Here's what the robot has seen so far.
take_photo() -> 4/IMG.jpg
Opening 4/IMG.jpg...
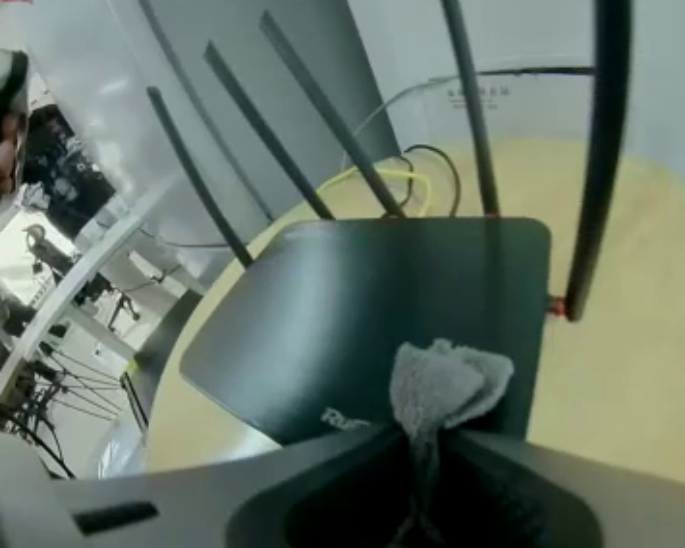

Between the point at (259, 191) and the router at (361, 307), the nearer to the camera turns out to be the router at (361, 307).
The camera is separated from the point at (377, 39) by 0.411 m.
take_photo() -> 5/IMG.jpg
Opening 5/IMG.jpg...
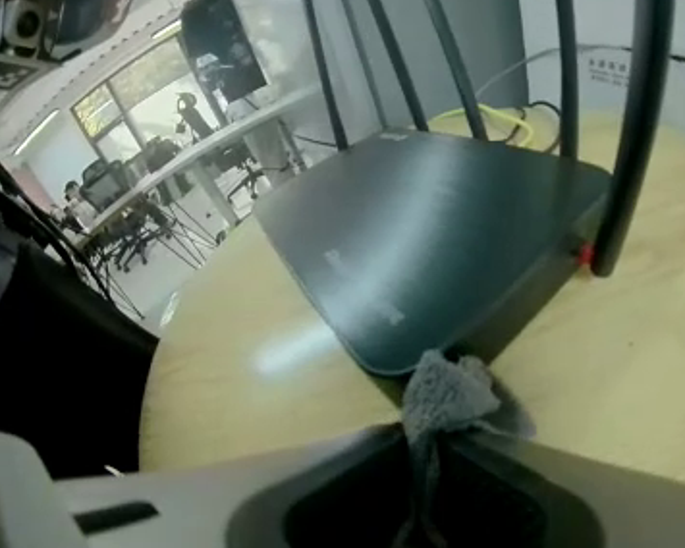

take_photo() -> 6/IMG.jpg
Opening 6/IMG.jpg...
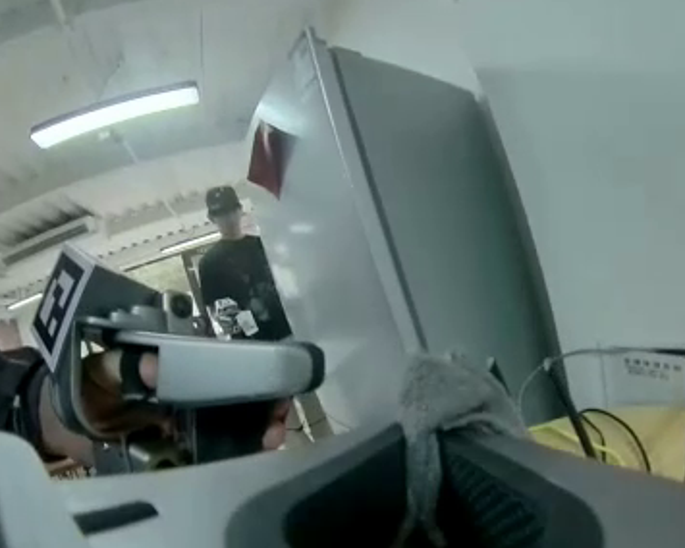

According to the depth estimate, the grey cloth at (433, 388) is 0.092 m from the camera.
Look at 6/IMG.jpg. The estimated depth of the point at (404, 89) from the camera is 0.570 m.
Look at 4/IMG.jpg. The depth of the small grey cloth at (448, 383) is 0.094 m.
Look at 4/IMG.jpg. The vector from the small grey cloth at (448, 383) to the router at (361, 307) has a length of 0.088 m.
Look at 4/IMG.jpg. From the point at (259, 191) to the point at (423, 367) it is 0.468 m.
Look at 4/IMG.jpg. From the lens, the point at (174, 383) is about 0.295 m away.
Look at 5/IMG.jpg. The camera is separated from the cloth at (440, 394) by 0.093 m.
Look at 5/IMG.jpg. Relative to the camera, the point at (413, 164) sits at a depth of 0.207 m.
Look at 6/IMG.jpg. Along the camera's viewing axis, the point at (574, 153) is 0.365 m out.
